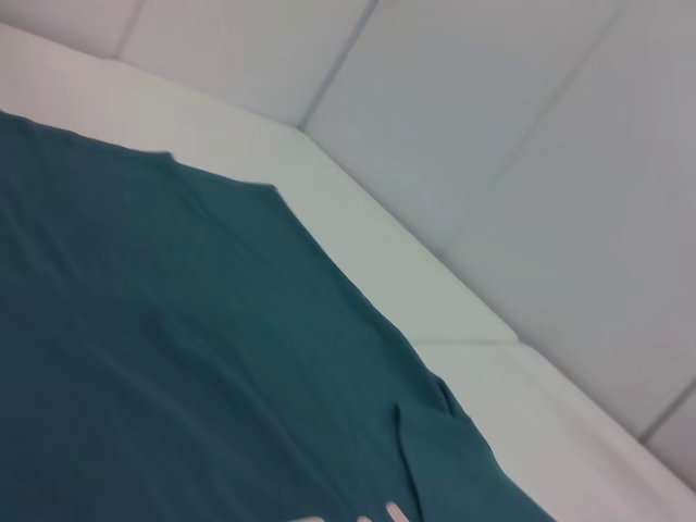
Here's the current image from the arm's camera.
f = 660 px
Question: How far is pixel [281, 261] from me, looking through this camera?
Answer: 68.6 cm.

Question: Pixel [165, 398] and pixel [600, 57]: which is further from the camera?
Answer: Pixel [600, 57].

Question: Compute the norm of the vector from pixel [264, 75] to pixel [37, 274].
Answer: 76.0 cm.

Question: Is pixel [264, 75] nearer the camera than pixel [37, 274], or is it the reverse?
Answer: Pixel [37, 274].

Question: the camera and pixel [465, 388] less than 200 cm apart? Reply YES or NO.
Answer: YES.

Question: Is pixel [393, 330] less than 47 cm out from the lens? Reply YES or NO.
Answer: NO.

